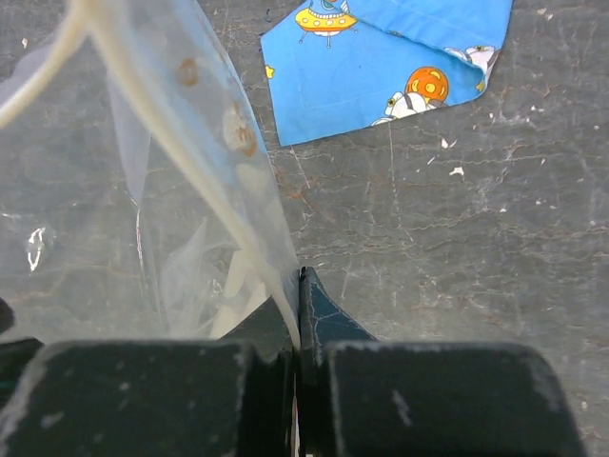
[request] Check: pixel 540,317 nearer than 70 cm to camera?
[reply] yep
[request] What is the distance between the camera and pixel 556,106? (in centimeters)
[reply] 29 cm
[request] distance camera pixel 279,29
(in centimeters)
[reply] 33 cm
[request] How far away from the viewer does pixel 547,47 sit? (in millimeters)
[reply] 291 mm
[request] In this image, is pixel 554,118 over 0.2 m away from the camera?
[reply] yep
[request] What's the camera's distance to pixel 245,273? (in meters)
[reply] 0.32 m
